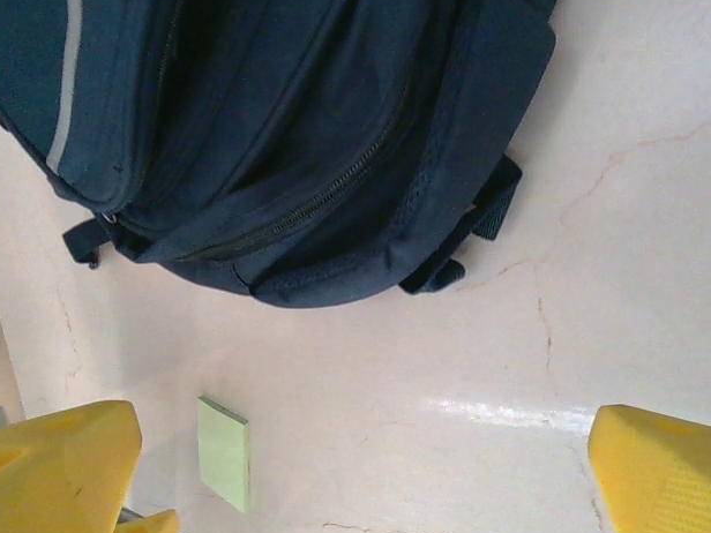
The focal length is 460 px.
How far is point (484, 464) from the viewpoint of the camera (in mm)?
214

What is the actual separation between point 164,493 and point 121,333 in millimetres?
150

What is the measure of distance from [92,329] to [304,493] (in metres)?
0.27

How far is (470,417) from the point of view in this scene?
0.699ft

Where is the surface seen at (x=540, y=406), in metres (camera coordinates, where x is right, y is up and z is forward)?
(0.079, -0.060, 0.193)

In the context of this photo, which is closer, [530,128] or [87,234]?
[530,128]

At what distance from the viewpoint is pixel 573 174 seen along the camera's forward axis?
0.551 ft

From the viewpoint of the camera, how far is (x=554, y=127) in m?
0.17

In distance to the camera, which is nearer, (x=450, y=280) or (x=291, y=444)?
(x=450, y=280)

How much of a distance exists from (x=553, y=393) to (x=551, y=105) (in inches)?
4.56

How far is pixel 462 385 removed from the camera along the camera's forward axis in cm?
21.2

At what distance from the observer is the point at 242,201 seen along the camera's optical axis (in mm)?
177

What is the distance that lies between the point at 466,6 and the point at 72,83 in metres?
0.17

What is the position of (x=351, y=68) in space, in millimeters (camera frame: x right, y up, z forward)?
(-1, 68, 155)

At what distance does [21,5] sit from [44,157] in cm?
7.0

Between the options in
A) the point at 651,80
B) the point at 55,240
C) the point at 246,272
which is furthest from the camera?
the point at 55,240

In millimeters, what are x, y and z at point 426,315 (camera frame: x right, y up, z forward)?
(34, -23, 216)

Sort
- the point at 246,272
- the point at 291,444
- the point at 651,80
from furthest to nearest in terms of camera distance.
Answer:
the point at 291,444, the point at 246,272, the point at 651,80

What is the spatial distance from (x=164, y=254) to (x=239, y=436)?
0.535 ft

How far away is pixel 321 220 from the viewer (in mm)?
171

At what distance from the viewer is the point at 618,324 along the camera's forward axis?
0.555 feet

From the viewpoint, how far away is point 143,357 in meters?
0.38

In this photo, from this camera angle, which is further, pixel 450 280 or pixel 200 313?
pixel 200 313
